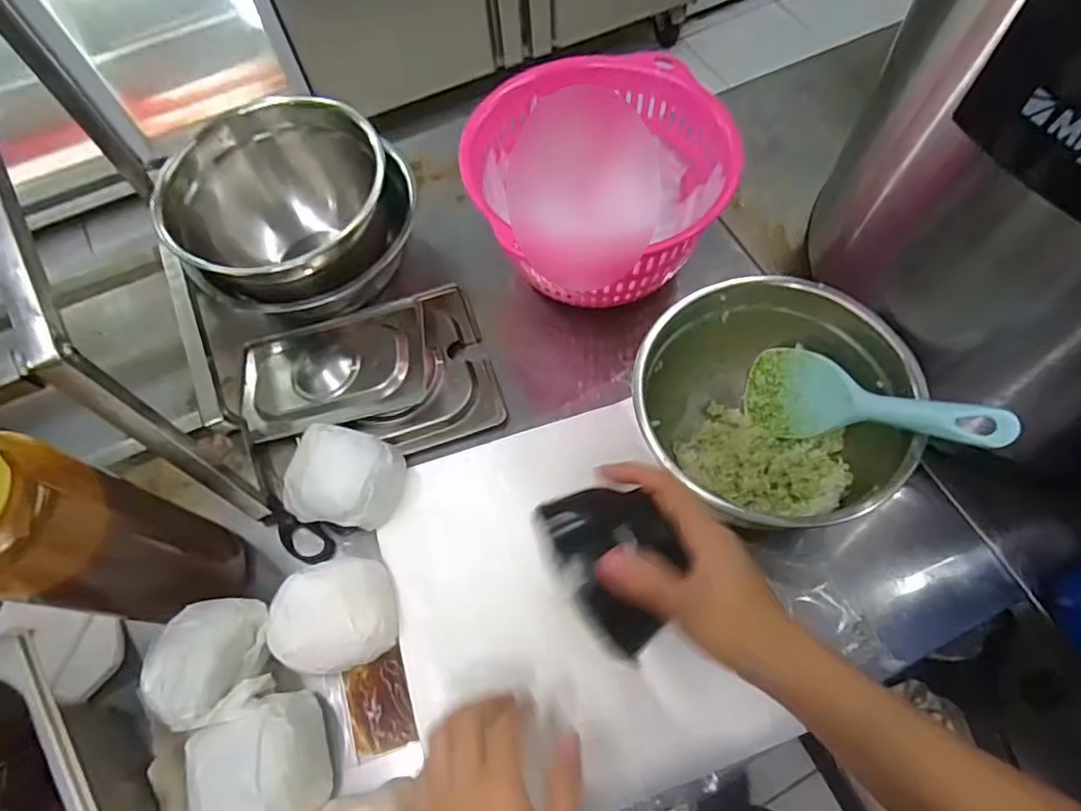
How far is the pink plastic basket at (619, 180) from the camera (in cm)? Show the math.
Endpoints: (459, 169), (743, 169)
Actual size: about 25.5 cm
Apparent size = 743 - 459 = 284 px
Focal length: about 590 px
Distance = focal length * actual size / apparent size = 590 * 25.5 / 284 = 53.0 cm
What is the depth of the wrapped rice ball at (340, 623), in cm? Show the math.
Endpoints: (265, 623), (398, 622)
Actual size: about 9.6 cm
Apparent size = sqrt((398 - 265)^2 + (623 - 622)^2) = 133 px
Distance = focal length * actual size / apparent size = 590 * 9.6 / 133 = 42.6 cm
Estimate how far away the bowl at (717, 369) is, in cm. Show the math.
Endpoints: (632, 397), (929, 397)
Actual size: about 22.7 cm
Apparent size = 929 - 632 = 297 px
Distance = focal length * actual size / apparent size = 590 * 22.7 / 297 = 45.1 cm
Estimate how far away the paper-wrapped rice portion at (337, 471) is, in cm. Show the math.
Endpoints: (283, 476), (407, 476)
Actual size: about 9.9 cm
Apparent size = 407 - 283 = 124 px
Distance = focal length * actual size / apparent size = 590 * 9.9 / 124 = 47.1 cm
